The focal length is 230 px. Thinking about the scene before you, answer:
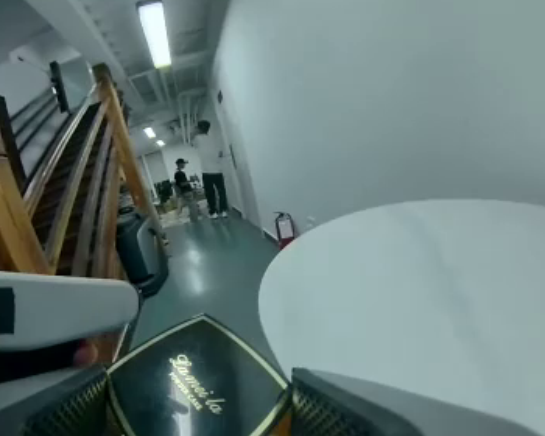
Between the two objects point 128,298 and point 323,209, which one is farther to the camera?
point 323,209

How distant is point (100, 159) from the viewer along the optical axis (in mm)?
1426

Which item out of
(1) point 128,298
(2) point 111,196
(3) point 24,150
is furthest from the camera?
(3) point 24,150

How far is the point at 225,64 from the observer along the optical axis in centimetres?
231.4

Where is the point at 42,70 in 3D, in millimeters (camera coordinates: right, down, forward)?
(-4005, -3113, 2830)

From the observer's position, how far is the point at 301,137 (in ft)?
4.611

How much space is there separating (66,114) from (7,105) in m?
1.853

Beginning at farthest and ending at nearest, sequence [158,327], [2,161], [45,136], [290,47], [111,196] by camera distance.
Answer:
[45,136] → [111,196] → [158,327] → [290,47] → [2,161]

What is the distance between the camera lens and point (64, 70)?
12.034 ft

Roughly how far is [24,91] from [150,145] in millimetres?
2514

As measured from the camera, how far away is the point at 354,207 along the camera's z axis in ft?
3.645

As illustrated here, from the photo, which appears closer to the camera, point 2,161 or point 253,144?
point 2,161

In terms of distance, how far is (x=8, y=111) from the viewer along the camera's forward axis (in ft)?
5.849

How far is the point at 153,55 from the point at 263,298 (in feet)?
9.275

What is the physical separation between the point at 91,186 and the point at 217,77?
2.238 metres

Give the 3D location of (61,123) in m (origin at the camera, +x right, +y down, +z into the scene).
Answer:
(-3.628, -1.931, 3.103)

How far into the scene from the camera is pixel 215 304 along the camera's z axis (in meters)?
1.629

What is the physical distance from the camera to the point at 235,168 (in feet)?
11.367

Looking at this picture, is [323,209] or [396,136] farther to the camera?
[323,209]

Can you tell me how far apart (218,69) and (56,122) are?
3.158 m

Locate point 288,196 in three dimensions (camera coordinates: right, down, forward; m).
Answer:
(0.126, -0.160, 1.854)

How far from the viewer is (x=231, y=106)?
8.610 feet

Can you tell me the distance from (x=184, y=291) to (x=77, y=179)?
4.190ft
